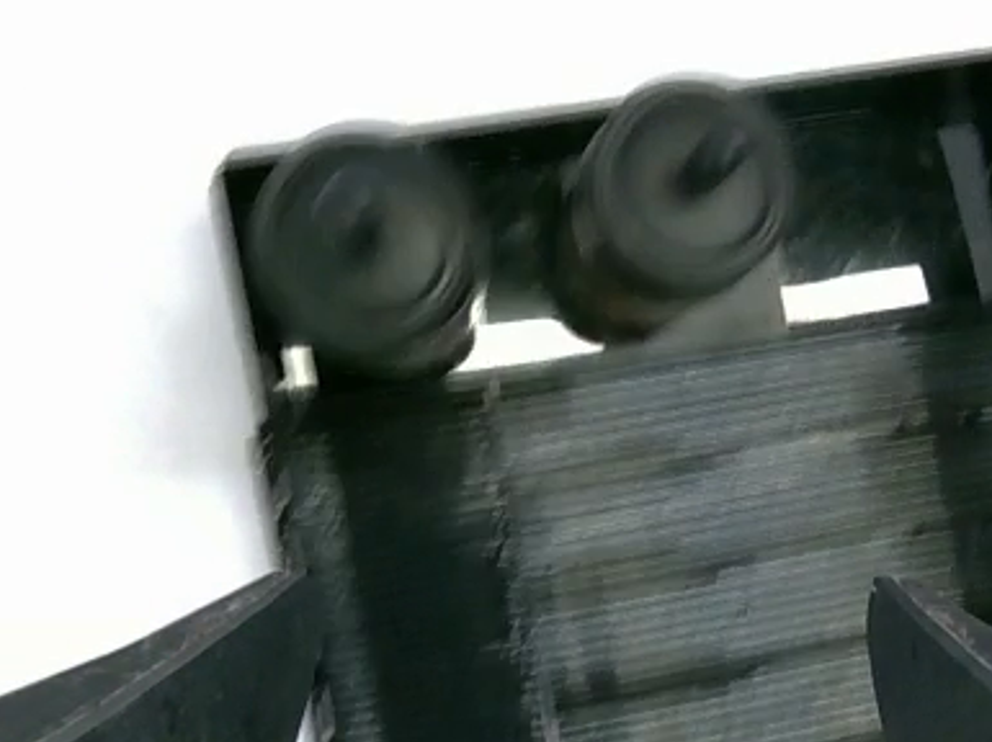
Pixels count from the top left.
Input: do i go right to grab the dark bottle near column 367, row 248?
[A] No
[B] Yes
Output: A
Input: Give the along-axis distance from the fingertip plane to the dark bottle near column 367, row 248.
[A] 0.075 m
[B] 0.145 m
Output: B
